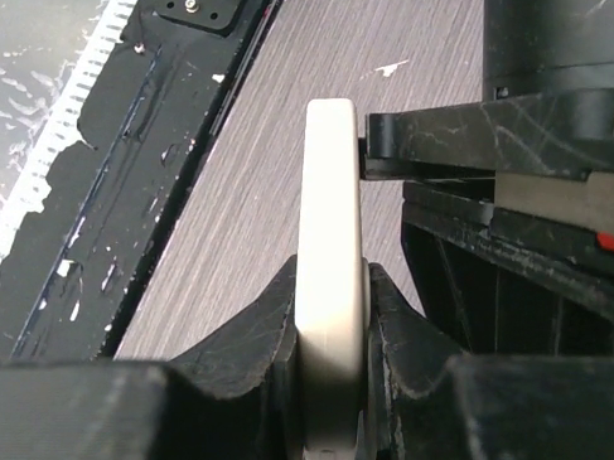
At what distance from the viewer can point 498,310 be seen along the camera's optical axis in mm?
121

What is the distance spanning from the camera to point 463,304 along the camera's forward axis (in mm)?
127

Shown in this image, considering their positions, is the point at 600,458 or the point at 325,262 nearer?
the point at 600,458

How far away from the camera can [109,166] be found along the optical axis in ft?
1.370

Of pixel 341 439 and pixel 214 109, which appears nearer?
pixel 341 439

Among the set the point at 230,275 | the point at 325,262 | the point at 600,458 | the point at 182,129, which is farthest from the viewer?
the point at 182,129

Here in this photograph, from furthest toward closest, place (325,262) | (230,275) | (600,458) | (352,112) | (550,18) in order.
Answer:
1. (230,275)
2. (352,112)
3. (325,262)
4. (550,18)
5. (600,458)

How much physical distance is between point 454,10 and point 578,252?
1.161ft

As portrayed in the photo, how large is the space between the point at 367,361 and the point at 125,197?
0.348 m

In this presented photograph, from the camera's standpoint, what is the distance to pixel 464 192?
114 mm

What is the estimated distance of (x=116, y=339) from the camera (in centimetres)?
38.8

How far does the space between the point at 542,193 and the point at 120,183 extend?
37.7cm

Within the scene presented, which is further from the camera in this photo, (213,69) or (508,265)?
(213,69)

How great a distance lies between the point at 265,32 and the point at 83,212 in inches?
7.67

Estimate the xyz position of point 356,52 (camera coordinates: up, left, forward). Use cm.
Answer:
(12.9, -3.6, 39.0)

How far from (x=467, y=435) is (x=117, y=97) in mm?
440

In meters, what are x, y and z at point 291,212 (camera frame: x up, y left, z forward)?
(0.012, 0.010, 0.374)

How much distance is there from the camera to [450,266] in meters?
0.124

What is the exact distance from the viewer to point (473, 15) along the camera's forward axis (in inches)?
14.67

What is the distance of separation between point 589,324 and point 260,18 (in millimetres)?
398

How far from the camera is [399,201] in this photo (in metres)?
0.357

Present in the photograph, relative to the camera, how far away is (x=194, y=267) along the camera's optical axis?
384 millimetres

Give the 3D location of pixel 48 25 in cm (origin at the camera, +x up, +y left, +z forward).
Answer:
(17.1, 21.5, 46.3)
